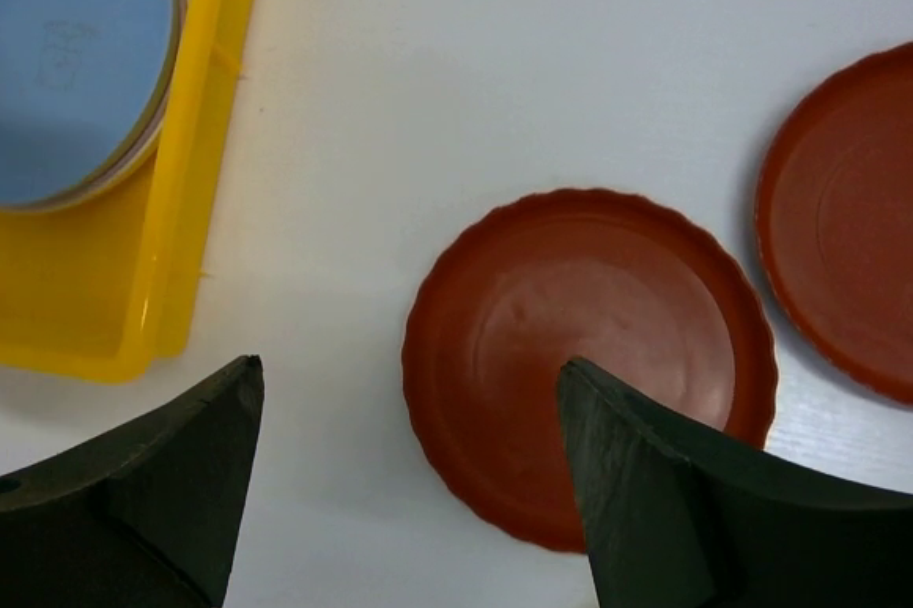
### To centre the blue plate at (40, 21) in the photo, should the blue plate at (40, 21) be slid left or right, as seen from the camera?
right

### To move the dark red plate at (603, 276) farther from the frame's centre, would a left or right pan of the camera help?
left

